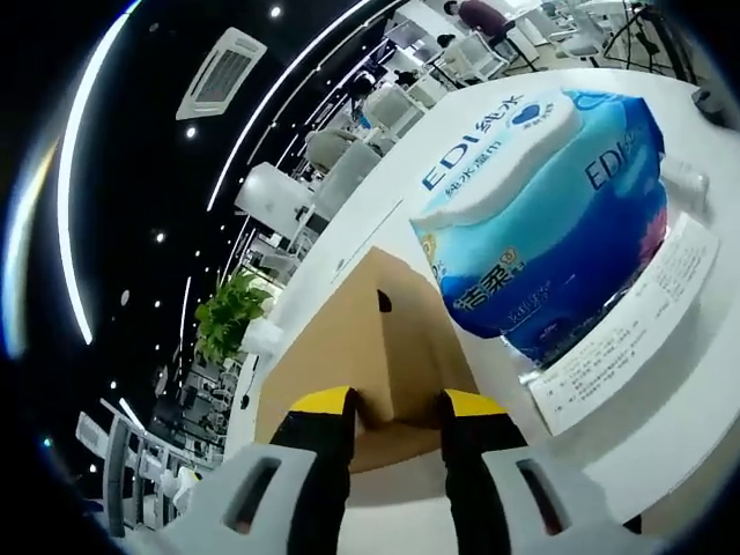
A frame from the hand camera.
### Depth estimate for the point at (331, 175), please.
123.6 centimeters

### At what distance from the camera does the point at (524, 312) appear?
9.3 centimeters

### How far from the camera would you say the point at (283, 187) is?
491.8 centimeters

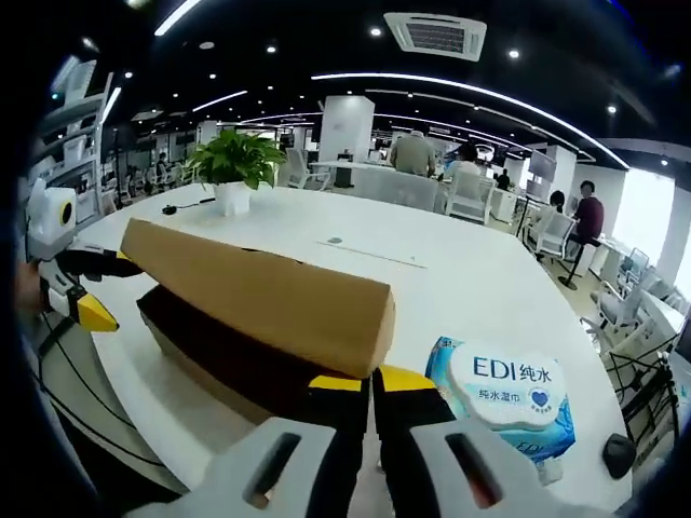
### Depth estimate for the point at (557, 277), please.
245.4 centimeters

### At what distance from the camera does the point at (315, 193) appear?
113.5 centimeters

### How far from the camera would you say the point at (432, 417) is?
6.2 centimeters

